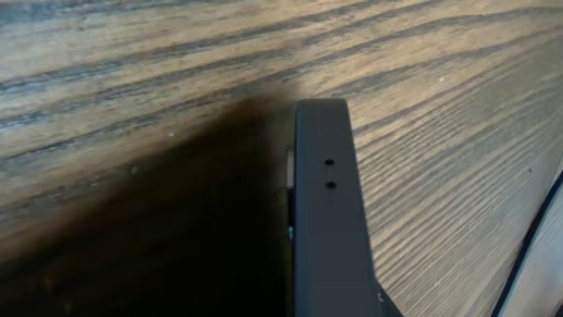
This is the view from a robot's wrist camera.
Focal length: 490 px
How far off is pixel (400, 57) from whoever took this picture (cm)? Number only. 10.3
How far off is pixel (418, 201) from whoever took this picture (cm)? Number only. 13.7
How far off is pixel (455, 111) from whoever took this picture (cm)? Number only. 13.2
